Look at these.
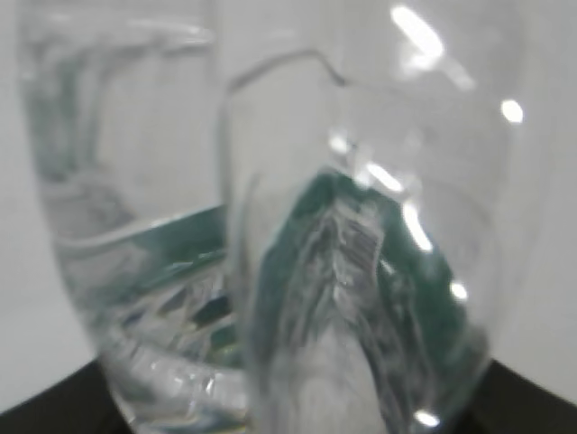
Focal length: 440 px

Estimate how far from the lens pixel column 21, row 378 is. 265 mm
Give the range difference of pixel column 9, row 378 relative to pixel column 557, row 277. -66 mm
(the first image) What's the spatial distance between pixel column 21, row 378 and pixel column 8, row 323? 34 mm
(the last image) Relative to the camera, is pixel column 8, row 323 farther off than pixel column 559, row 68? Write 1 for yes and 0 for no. 0
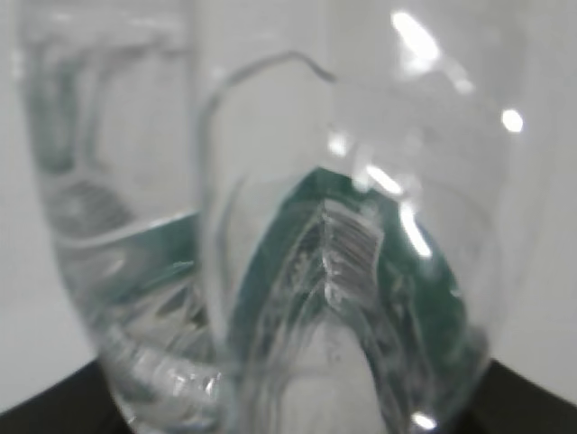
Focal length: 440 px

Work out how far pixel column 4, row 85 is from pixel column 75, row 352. 189 mm
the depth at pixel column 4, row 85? 252 mm
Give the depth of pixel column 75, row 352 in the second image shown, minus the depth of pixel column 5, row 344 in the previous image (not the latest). 63 mm
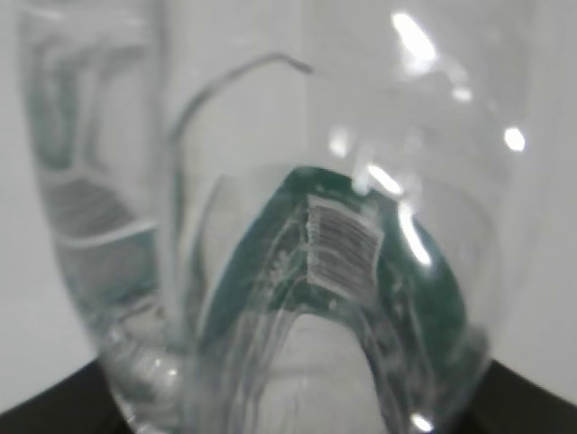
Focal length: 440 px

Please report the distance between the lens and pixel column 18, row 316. 293 mm
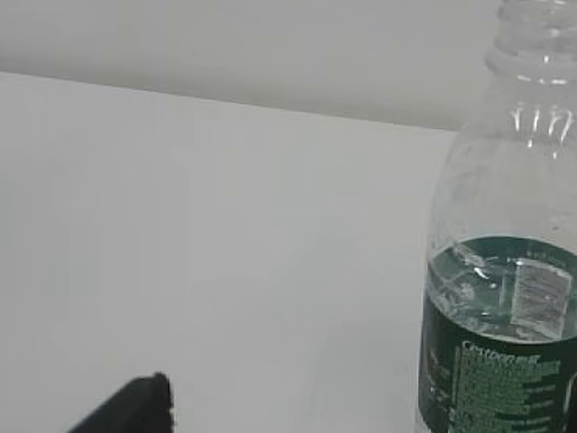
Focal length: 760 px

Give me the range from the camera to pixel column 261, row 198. 465 mm
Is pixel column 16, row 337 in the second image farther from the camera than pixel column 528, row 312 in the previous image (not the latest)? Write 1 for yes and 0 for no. 0
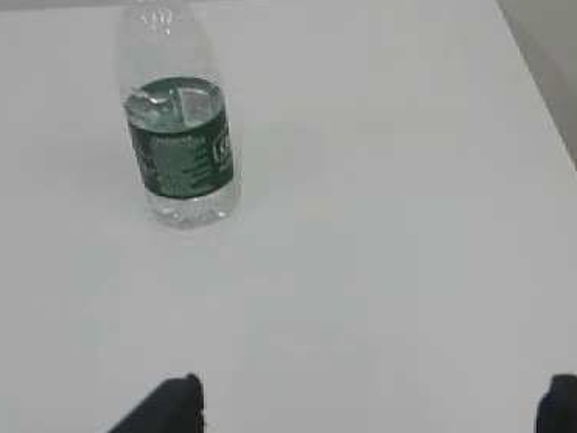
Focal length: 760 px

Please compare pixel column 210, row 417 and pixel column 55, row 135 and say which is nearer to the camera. pixel column 210, row 417
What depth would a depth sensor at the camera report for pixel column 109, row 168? 562 mm
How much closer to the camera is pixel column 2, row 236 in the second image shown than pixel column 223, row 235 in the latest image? 252 mm
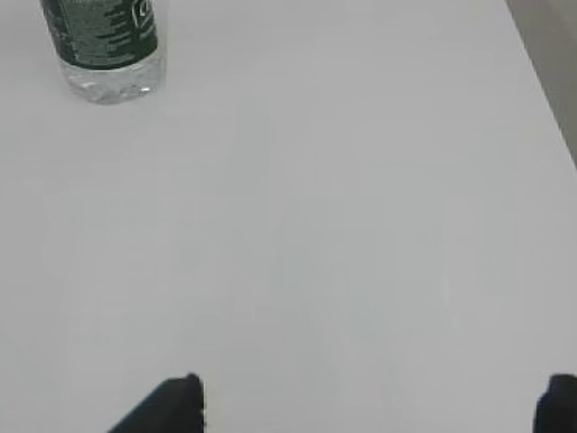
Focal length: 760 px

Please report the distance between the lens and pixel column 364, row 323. 385 mm
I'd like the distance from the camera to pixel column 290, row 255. 412 mm
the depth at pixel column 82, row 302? 394 mm
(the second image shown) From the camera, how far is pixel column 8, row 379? 268 mm
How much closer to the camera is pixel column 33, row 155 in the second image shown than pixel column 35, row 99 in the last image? 214 mm
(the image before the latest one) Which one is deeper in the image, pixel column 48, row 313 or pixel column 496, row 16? pixel column 496, row 16
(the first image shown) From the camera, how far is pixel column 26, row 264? 269 mm
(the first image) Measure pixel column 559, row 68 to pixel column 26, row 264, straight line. 412 mm
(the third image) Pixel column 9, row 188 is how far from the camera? 276 mm
